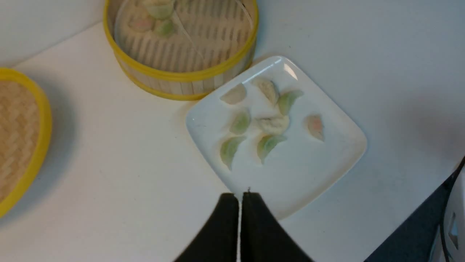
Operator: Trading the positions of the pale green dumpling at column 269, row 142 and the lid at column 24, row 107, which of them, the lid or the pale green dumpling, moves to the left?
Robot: The pale green dumpling.
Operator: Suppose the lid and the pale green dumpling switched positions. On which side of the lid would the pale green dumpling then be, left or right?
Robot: Left.
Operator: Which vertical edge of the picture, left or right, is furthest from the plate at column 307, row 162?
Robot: Left.
